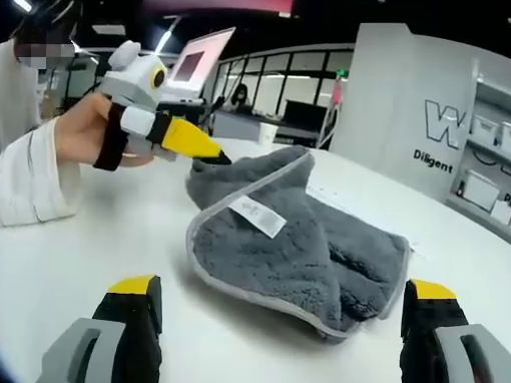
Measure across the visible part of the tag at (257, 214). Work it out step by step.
Actual size ≈ 5.1 cm
Edge pixels: (237, 199), (279, 230)
Size in the image = √((279 - 237)² + (230 - 199)²) = 52 px
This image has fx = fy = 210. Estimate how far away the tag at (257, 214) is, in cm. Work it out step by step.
Depth = focal length × actual size / size in the image = 210 × 5.1 / 52 = 20.6 cm
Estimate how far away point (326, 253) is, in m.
0.174
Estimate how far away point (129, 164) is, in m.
0.225
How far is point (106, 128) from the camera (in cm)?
17.6
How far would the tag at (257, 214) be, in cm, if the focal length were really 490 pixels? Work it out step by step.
Depth = focal length × actual size / size in the image = 490 × 5.1 / 52 = 48.1 cm
